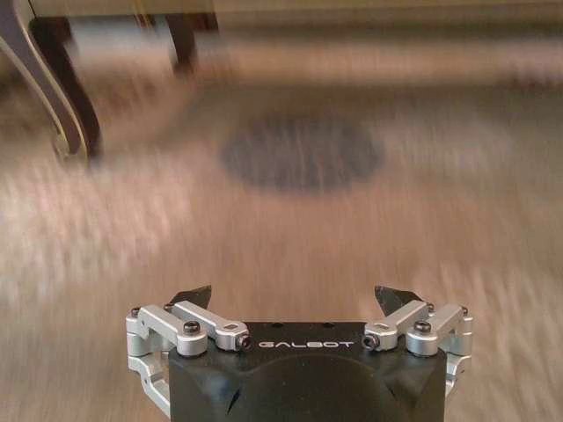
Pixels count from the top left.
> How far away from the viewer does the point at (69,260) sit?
The camera is 0.53 m from the point at (69,260).
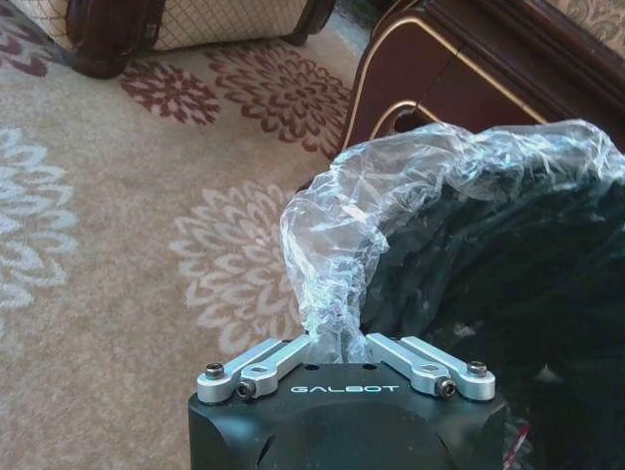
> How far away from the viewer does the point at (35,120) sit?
The camera is 0.63 m from the point at (35,120).
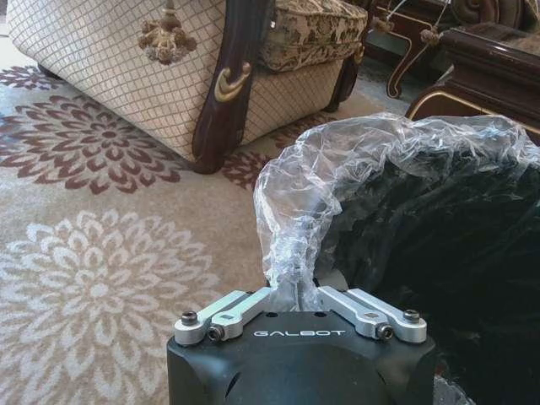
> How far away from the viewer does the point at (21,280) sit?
The camera is 0.58 m from the point at (21,280).
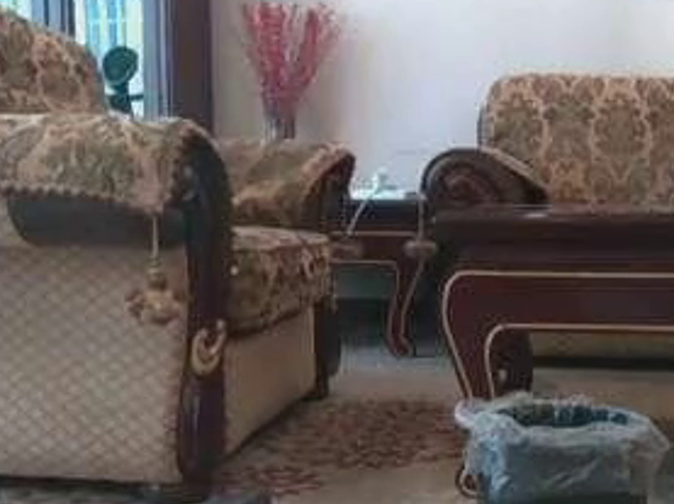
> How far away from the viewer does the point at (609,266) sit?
The camera is 1.58 m from the point at (609,266).
